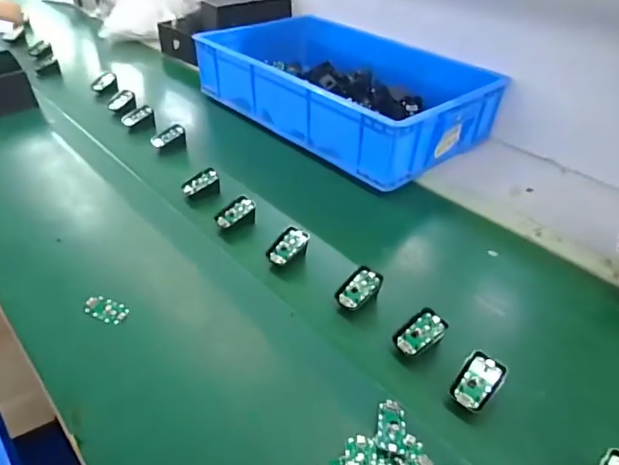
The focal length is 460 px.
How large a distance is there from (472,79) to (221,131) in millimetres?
689

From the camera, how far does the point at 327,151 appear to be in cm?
93.0

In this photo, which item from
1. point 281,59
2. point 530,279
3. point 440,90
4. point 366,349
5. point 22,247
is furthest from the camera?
point 281,59

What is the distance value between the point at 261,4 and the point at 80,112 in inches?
23.00

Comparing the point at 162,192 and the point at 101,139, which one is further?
the point at 101,139

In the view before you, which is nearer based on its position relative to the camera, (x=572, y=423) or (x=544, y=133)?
(x=572, y=423)

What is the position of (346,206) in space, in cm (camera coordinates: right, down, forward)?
(9.0, -6.4, 112.8)

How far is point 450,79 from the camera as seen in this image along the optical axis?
1098 mm

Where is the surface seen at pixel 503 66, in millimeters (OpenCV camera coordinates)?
(451, -388, 1083)

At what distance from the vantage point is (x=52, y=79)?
4.436 feet

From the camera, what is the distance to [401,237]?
1039mm

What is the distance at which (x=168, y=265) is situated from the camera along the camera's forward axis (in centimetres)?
75.1

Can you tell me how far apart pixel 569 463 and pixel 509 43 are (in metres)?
0.87

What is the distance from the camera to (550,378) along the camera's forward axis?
2.812 feet

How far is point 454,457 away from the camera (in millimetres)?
986

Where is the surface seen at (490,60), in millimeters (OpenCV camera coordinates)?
(431, -409, 1106)

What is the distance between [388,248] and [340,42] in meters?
0.63

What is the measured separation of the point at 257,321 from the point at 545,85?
774mm

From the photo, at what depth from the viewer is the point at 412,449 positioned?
492 millimetres

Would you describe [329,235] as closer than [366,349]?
No

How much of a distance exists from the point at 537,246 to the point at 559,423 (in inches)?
13.40

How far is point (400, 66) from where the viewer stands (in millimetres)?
1210

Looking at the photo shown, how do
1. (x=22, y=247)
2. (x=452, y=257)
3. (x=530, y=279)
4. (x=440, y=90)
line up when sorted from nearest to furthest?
1. (x=22, y=247)
2. (x=530, y=279)
3. (x=452, y=257)
4. (x=440, y=90)
